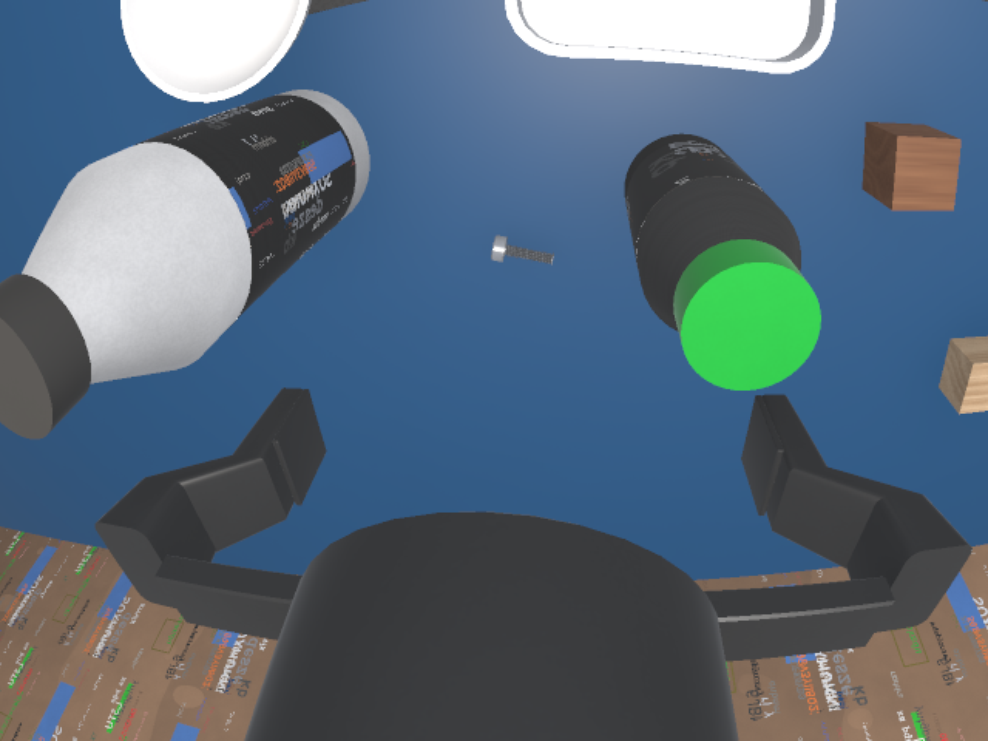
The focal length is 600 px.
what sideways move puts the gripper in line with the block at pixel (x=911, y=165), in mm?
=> Right: 124 mm.
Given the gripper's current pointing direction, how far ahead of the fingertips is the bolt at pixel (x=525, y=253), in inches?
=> Roughly 4.0 in.
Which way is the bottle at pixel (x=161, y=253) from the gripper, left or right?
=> Left.
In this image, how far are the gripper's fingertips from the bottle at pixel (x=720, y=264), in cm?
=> Roughly 5.4 cm.
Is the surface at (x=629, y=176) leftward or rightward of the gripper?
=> Right.
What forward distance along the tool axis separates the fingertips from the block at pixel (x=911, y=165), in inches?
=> Roughly 3.2 in.
